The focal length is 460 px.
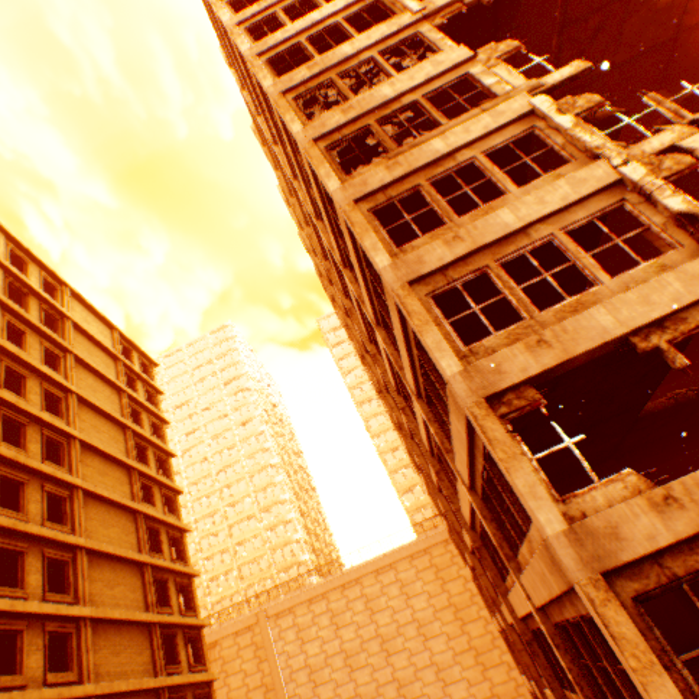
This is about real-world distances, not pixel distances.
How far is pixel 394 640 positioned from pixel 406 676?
318 centimetres

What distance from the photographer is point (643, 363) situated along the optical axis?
10.3 m

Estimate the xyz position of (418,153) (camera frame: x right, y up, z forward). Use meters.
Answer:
(1.58, 4.62, 11.81)

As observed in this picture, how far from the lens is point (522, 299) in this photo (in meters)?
9.04

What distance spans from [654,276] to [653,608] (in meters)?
15.7

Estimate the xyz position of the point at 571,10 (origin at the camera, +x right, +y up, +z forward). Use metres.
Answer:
(7.29, 11.17, 17.31)

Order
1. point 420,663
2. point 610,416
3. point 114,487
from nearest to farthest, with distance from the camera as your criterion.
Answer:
1. point 610,416
2. point 114,487
3. point 420,663

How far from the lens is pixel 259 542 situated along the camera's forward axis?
61.6 m

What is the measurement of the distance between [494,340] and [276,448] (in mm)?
66468

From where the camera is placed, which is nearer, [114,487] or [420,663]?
[114,487]

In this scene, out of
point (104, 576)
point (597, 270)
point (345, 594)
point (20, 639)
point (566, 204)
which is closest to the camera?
point (597, 270)

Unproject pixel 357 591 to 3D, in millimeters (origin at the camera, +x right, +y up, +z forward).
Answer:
(744, -25945, 47175)

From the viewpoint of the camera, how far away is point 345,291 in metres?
22.5

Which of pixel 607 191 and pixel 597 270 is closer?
pixel 597 270

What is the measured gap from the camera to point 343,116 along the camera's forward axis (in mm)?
13455

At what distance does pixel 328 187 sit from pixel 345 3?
9099mm

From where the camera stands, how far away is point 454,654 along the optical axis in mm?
42395

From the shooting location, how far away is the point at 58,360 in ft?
82.7

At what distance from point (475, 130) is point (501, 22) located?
24.9 feet

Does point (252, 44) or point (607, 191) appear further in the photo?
point (252, 44)

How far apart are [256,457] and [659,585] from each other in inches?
2635

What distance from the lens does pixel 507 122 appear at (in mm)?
11642

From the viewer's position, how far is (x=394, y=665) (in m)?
42.8
